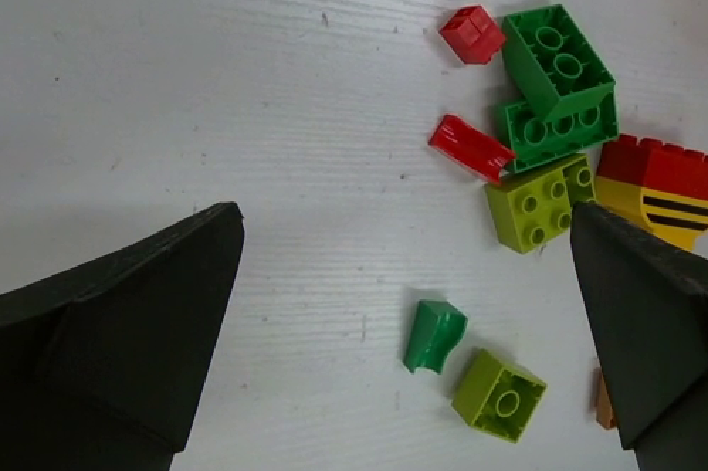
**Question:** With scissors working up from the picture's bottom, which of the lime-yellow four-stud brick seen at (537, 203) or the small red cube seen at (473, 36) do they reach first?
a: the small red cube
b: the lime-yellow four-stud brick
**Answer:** b: the lime-yellow four-stud brick

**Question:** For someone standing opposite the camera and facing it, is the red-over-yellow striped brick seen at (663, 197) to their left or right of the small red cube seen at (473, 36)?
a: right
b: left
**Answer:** b: left

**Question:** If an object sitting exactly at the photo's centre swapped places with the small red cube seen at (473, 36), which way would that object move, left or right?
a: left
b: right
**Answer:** b: right

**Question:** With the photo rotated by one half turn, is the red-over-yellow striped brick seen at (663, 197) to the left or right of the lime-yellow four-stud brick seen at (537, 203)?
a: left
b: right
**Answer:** a: left

